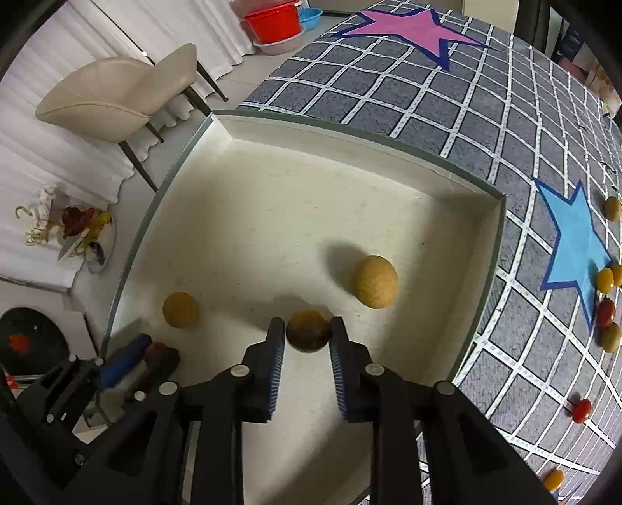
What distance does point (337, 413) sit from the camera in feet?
0.39

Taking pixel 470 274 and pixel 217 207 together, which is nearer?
pixel 470 274

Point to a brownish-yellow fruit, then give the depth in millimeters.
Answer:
(307, 330), 109 millimeters

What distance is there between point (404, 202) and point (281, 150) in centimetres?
9.7

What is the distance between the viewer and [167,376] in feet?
0.43

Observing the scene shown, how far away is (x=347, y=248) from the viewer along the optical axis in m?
0.14

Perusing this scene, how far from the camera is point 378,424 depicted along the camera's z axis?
0.05m

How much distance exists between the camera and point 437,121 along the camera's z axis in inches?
5.58

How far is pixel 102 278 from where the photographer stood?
101.1 cm

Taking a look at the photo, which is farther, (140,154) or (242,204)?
(140,154)

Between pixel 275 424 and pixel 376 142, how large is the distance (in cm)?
17.8

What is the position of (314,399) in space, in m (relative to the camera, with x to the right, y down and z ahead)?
(0.005, 0.078, 0.124)

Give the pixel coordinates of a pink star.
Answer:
[412, 27]

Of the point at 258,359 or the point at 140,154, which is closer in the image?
the point at 258,359

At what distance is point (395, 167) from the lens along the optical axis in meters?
0.13

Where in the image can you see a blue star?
(575, 253)

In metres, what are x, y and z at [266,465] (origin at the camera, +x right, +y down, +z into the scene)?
(-0.026, 0.137, 0.119)

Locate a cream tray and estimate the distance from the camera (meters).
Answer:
[350, 132], 0.121 meters

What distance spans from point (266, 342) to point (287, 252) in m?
0.07

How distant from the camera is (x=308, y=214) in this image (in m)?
0.15

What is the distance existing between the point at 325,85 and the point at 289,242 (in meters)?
0.16
